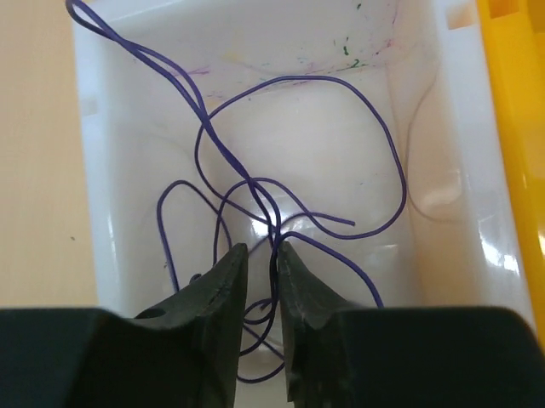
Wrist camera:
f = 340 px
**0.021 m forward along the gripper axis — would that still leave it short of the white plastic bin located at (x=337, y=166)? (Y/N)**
Y

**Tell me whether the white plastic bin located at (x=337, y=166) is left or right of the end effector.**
Right

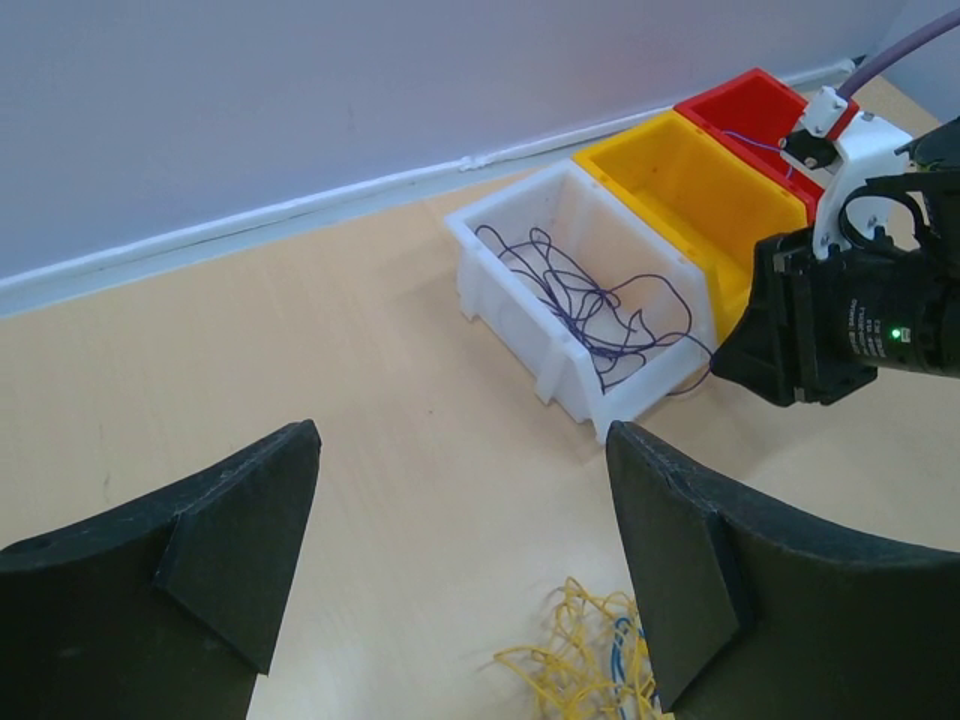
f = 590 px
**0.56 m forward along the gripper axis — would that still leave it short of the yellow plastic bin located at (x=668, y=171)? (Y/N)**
N

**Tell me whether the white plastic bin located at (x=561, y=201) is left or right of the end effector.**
Right

